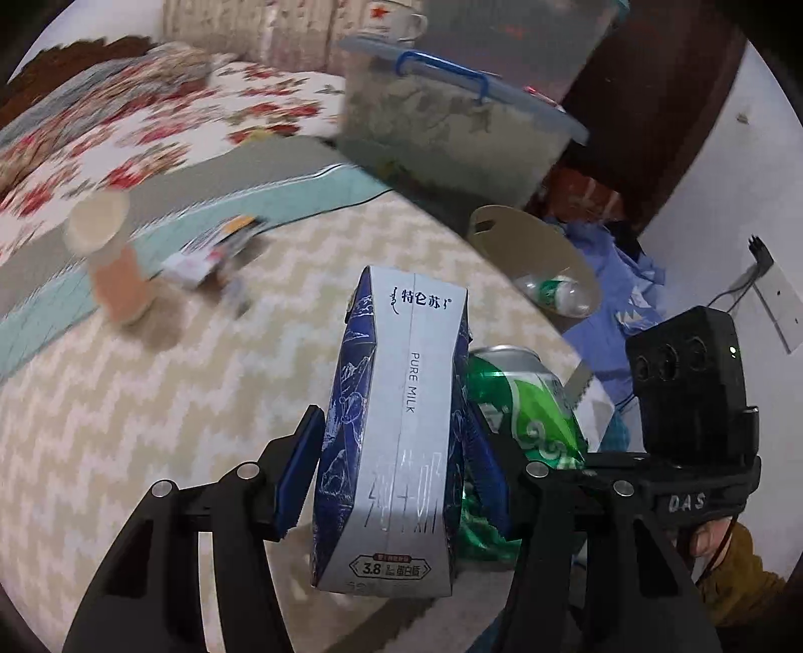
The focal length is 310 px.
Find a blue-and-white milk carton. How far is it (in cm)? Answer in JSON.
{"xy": [397, 432], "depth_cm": 9.1}
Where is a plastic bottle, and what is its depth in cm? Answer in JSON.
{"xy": [552, 294], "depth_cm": 32.1}
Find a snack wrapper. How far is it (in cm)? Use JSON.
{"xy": [211, 251], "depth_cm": 18.8}
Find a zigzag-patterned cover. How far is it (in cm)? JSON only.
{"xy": [151, 402], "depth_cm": 13.9}
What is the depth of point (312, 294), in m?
0.221
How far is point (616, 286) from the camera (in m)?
0.669
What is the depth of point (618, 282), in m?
0.671
